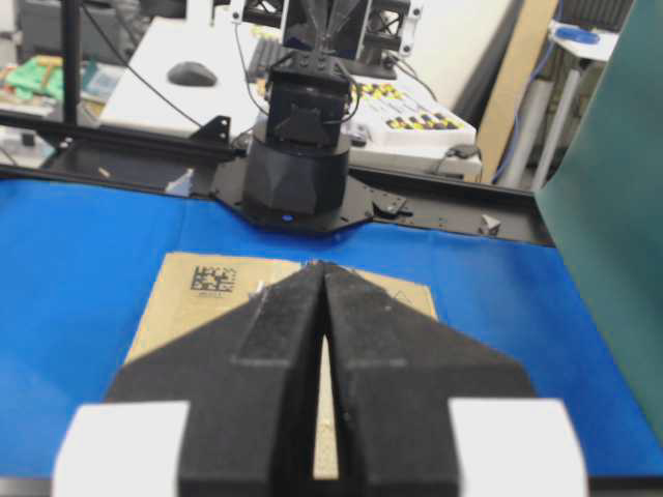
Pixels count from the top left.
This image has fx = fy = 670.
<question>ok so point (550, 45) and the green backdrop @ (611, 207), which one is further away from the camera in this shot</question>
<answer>Point (550, 45)</answer>
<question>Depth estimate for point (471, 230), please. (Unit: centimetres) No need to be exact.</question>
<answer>90 centimetres</answer>
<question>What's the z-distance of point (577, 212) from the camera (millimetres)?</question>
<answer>840 millimetres</answer>
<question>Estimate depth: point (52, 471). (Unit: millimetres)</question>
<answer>451 millimetres</answer>
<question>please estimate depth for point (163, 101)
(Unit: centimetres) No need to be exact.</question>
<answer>116 centimetres</answer>
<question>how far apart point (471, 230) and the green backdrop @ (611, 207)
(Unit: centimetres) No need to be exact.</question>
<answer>19 centimetres</answer>
